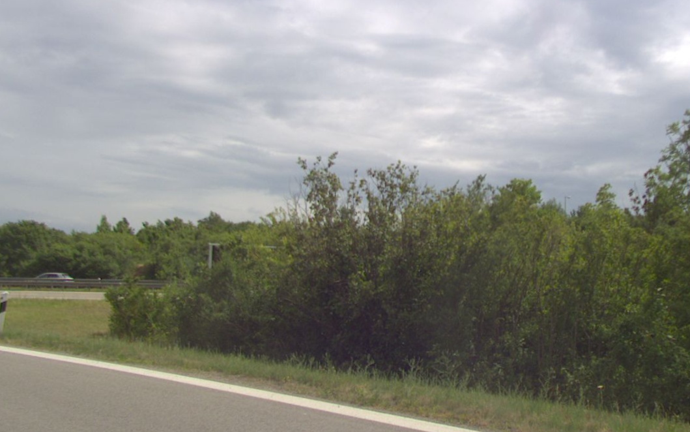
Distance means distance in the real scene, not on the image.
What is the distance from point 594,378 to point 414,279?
4.00 metres

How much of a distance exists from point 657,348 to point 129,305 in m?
19.0

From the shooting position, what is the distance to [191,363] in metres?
10.6

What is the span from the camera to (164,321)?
942 inches

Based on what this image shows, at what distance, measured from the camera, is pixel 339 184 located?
52.9 ft

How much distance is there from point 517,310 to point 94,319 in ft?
78.3

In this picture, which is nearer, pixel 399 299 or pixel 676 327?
pixel 676 327

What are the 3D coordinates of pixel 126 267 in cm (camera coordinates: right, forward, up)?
(-2377, 7256, -560)

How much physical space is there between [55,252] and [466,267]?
6702cm

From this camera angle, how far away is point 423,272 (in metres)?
13.7

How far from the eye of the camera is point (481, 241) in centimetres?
1295

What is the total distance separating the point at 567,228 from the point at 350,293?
5.28m

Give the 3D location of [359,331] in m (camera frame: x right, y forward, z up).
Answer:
(0.36, 14.72, -2.55)

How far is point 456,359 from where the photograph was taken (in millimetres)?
12356

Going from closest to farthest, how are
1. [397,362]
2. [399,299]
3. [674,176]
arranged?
1. [397,362]
2. [399,299]
3. [674,176]

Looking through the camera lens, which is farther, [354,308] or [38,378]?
[354,308]

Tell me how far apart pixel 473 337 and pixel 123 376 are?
6.44m

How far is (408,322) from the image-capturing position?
13486 mm

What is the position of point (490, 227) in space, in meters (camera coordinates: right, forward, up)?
(3.02, 13.25, -0.22)

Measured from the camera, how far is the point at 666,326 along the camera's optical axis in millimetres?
11461

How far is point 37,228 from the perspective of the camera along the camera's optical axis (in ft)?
248

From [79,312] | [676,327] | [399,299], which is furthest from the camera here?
[79,312]

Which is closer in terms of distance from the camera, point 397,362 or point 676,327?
point 676,327
